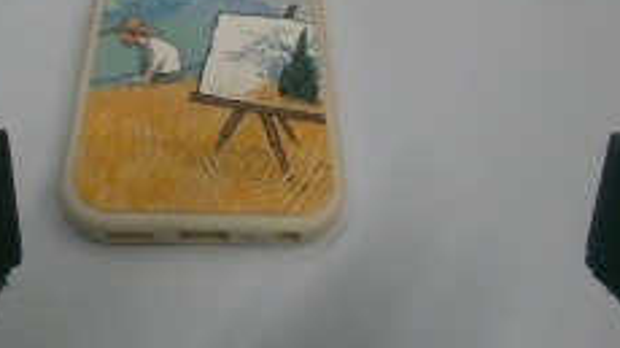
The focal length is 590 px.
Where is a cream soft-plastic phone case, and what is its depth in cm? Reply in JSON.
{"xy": [206, 157], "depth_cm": 17.2}
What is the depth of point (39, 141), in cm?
18.6
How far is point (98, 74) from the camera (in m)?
0.188
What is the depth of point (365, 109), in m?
0.204
